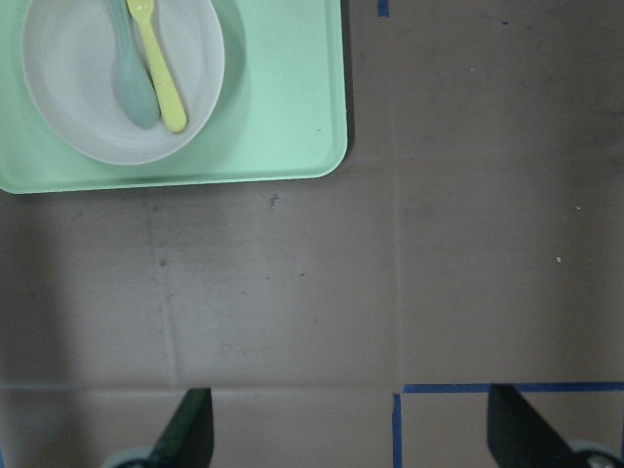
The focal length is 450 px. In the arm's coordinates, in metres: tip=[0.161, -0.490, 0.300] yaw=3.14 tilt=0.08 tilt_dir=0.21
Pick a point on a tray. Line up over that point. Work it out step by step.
Tray: at (276, 126)
Where the gripper would land: (353, 256)
Offset right in the image ≈ -0.072 m
Offset up in the image ≈ 0.129 m
Image right, in the arm's axes = (cos(yaw), sin(yaw)) = (cos(3.14), sin(3.14)) = (-1.000, 0.002)
Image up, in the arm's axes = (-sin(yaw), cos(yaw)) = (-0.002, -1.000)
Move = offset right * image right + offset up * image up = -0.072 * (-1.000, 0.002) + 0.129 * (-0.002, -1.000) = (0.072, -0.129) m
Goal = tip + move = (0.161, -0.490) + (0.072, -0.129) = (0.233, -0.619) m
Length of the move = sqrt(0.072^2 + (-0.129)^2) = 0.148 m
Lined up before moving (within 0.02 m)? 0.148 >= 0.02, so no
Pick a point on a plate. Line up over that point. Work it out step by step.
Plate: at (68, 39)
Where the gripper would land: (353, 256)
Offset right in the image ≈ -0.271 m
Offset up in the image ≈ 0.218 m
Image right, in the arm's axes = (cos(yaw), sin(yaw)) = (cos(3.14), sin(3.14)) = (-1.000, 0.002)
Image up, in the arm's axes = (-sin(yaw), cos(yaw)) = (-0.002, -1.000)
Move = offset right * image right + offset up * image up = -0.271 * (-1.000, 0.002) + 0.218 * (-0.002, -1.000) = (0.271, -0.219) m
Goal = tip + move = (0.161, -0.490) + (0.271, -0.219) = (0.432, -0.709) m
Length of the move = sqrt(0.271^2 + (-0.219)^2) = 0.348 m
Lined up before moving (within 0.02 m)? 0.348 >= 0.02, so no
